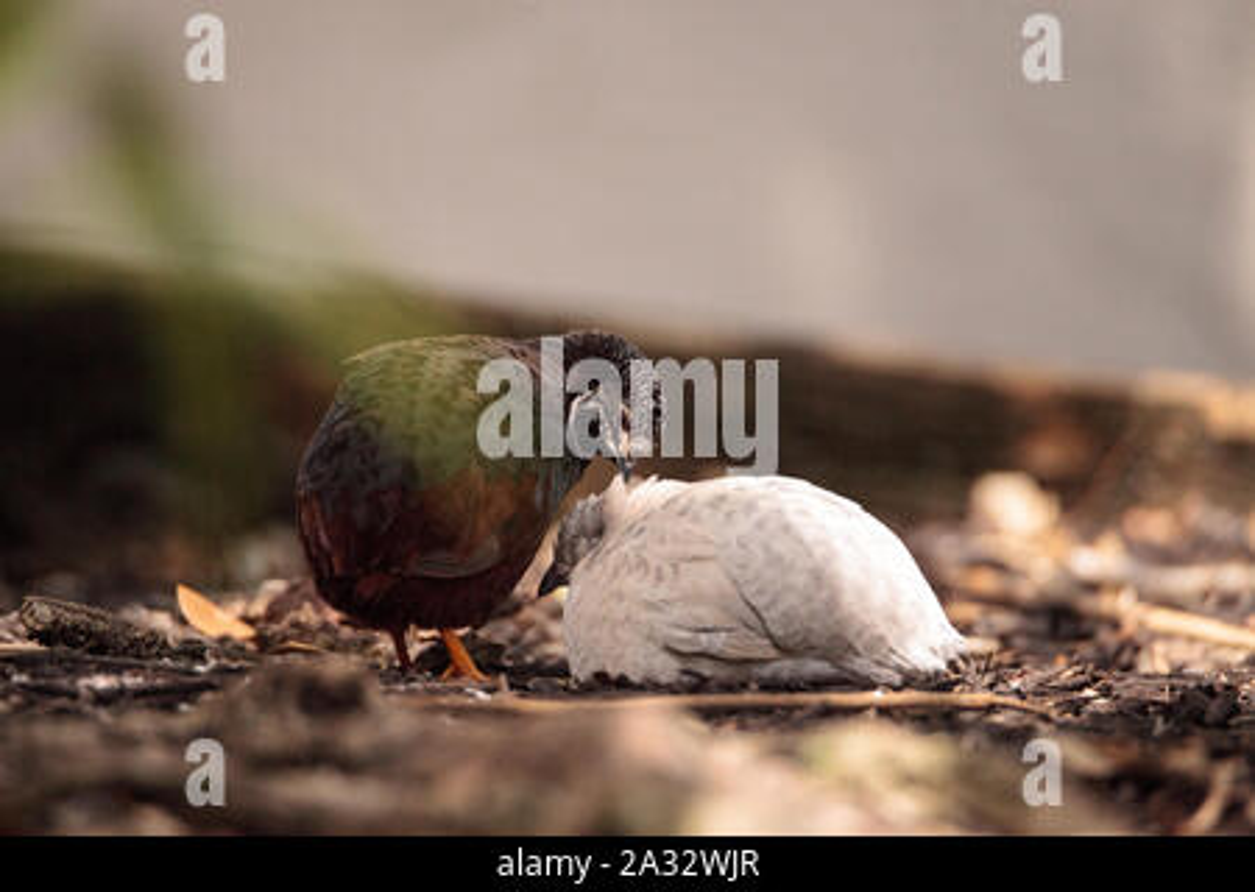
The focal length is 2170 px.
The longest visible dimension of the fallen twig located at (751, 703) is 15.1 cm.
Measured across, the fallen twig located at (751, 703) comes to 0.4 cm.
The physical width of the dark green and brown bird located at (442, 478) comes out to 7.3 cm.
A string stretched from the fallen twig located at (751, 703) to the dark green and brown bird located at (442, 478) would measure 10.6 cm.
